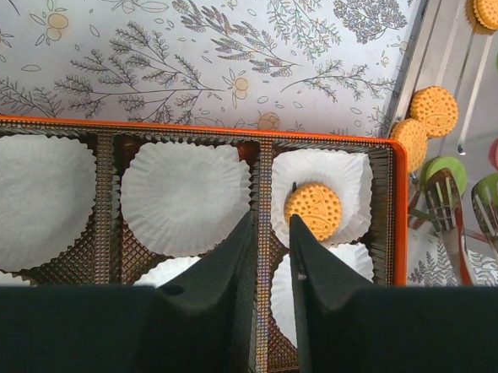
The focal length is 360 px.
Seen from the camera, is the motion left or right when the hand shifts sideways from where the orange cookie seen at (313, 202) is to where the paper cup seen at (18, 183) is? left
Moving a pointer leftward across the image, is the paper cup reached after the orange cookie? yes
